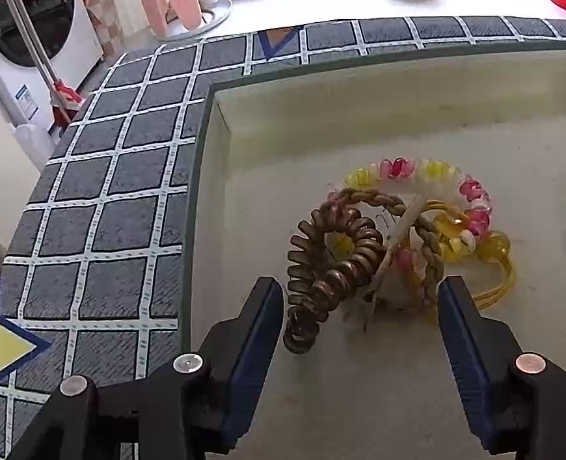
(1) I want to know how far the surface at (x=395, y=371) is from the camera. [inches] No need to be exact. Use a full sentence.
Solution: From where the picture was taken, the surface at (x=395, y=371) is about 5 inches away.
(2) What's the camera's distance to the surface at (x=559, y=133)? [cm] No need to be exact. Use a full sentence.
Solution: From where the picture was taken, the surface at (x=559, y=133) is about 19 centimeters away.
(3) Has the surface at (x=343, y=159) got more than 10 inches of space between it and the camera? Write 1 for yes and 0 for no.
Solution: 0
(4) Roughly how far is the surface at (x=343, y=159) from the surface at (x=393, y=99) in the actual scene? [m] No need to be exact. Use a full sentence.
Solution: Measured in 3D, the distance from the surface at (x=343, y=159) to the surface at (x=393, y=99) is 0.05 meters.
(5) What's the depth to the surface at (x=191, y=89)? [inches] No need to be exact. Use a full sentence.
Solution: The camera is separated from the surface at (x=191, y=89) by 11 inches.
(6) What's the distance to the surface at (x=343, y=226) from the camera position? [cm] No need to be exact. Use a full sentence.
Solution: From the lens, the surface at (x=343, y=226) is about 16 centimeters away.
